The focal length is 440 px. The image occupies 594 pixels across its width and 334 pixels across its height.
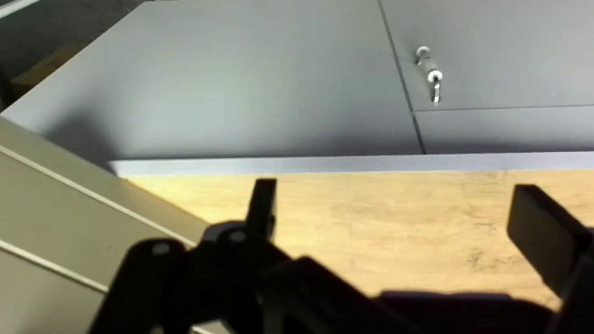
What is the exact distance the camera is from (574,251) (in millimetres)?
123

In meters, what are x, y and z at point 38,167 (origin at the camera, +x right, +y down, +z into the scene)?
(-0.253, 0.001, 0.432)

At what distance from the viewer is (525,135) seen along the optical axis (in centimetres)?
54.2

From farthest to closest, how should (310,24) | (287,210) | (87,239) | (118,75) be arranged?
(310,24)
(118,75)
(287,210)
(87,239)

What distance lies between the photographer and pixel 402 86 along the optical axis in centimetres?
66.9

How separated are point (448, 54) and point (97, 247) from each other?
25.21 inches

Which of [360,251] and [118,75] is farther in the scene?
[118,75]

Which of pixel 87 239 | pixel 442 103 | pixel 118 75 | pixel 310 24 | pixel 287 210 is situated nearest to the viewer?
pixel 87 239

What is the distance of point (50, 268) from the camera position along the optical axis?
0.377 m

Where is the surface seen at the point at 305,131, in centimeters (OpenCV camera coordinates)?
(1.1, -4.7, 57.0)

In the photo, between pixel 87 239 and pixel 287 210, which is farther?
pixel 287 210

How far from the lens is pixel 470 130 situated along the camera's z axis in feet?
1.825

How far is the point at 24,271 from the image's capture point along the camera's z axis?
0.360 metres

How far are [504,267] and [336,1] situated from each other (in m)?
0.793

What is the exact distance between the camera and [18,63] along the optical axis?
1.510 metres

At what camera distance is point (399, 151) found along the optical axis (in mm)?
526

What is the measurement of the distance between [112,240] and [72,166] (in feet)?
0.313

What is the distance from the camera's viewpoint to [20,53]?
148.6cm

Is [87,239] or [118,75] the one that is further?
[118,75]

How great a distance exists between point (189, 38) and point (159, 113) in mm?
339

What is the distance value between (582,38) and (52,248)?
900mm

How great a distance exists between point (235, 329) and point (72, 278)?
1.072 ft

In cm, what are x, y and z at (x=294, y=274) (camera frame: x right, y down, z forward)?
(-0.1, 2.3, 9.3)
